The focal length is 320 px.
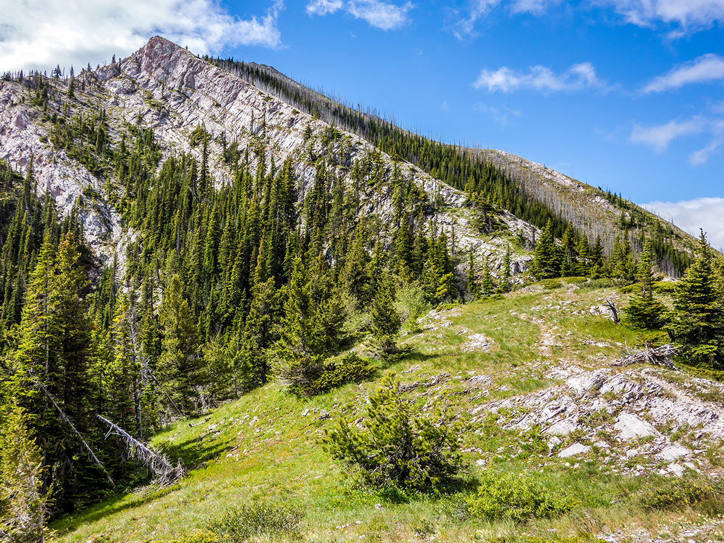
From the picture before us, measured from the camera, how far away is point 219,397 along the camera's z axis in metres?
46.2

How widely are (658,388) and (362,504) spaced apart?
41.3 ft

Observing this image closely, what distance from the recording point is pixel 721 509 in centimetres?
737

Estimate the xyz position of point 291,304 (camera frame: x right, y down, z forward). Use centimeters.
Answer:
(-658, 313, 2964)

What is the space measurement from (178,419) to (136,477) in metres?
17.4

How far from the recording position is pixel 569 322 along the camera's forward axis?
99.9 ft

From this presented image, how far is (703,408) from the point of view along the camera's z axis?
37.8ft

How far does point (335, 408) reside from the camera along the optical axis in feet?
70.7

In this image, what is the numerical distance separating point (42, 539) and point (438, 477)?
15.3 metres

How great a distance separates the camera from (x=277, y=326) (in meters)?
54.1

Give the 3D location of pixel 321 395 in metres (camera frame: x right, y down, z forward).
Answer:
(-3.12, 9.50, 24.28)

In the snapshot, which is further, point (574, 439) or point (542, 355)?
point (542, 355)

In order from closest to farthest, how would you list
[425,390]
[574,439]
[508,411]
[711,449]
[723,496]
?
[723,496], [711,449], [574,439], [508,411], [425,390]

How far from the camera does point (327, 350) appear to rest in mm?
29859

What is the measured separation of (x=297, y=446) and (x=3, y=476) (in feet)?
40.5

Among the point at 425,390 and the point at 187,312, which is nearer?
the point at 425,390

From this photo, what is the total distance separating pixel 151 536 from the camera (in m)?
11.6

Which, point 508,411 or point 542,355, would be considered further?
point 542,355

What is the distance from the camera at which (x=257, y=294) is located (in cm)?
6475

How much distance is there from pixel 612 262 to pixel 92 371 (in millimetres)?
89728

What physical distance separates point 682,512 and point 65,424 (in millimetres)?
28094

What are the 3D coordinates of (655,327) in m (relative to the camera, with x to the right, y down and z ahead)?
(25.23, 4.85, 27.23)

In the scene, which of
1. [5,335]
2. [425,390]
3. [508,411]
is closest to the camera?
[508,411]
